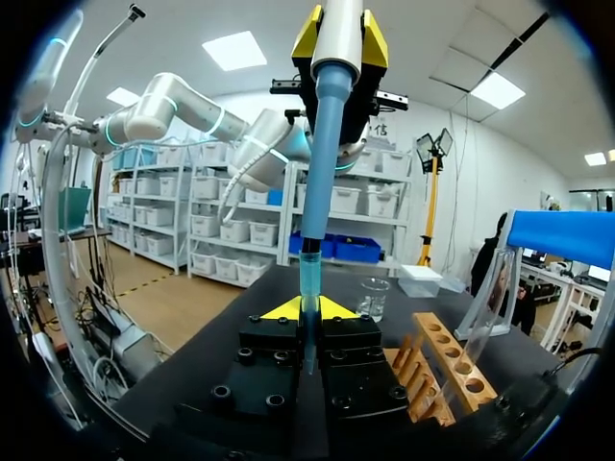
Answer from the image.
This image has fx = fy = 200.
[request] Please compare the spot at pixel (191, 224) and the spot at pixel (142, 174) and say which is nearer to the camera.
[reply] the spot at pixel (191, 224)
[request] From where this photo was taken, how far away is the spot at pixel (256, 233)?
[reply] 2.0 m
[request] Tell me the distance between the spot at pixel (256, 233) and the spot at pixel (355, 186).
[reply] 1.2 m
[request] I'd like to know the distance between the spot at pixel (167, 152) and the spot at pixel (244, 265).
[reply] 1.9 m
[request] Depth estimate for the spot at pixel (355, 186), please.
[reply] 2.2 m
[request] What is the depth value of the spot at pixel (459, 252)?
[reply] 2.2 m
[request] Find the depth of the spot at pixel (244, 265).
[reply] 2.0 m
